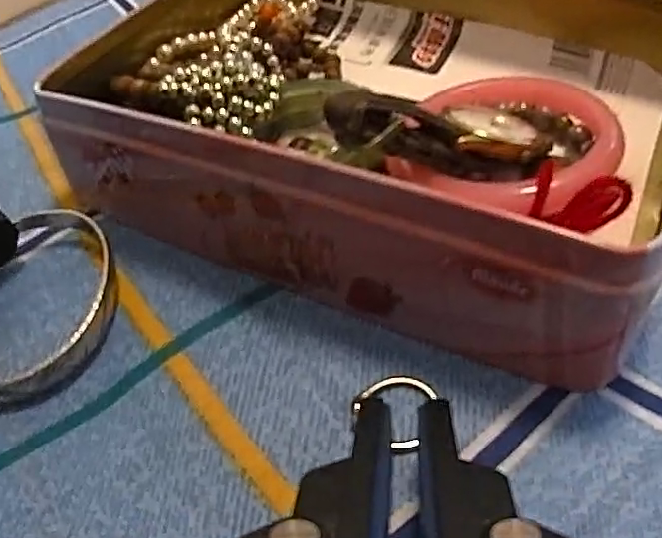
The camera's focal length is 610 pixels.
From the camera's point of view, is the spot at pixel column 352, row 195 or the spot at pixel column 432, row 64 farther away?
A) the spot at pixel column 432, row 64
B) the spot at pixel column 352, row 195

A

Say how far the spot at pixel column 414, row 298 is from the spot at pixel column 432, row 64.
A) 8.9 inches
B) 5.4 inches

B

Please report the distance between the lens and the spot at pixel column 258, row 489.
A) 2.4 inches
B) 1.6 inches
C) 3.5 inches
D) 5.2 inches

D

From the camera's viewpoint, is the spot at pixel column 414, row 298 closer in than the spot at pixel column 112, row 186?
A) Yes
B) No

A

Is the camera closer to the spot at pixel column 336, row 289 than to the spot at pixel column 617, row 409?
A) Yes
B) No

B

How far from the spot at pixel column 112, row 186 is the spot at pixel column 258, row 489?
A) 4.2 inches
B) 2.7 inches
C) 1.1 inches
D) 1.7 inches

A

